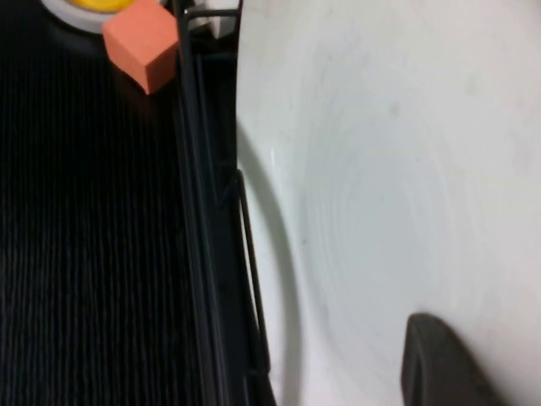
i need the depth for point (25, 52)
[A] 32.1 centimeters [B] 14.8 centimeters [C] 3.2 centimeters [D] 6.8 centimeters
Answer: [A] 32.1 centimeters
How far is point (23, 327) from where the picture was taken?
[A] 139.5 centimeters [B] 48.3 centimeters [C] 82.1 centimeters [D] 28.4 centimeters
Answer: [D] 28.4 centimeters
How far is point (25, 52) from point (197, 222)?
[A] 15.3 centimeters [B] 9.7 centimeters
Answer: [A] 15.3 centimeters
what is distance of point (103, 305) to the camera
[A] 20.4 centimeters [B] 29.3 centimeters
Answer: [B] 29.3 centimeters
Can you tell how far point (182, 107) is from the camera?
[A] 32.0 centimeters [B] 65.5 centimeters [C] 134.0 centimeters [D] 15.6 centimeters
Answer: [A] 32.0 centimeters
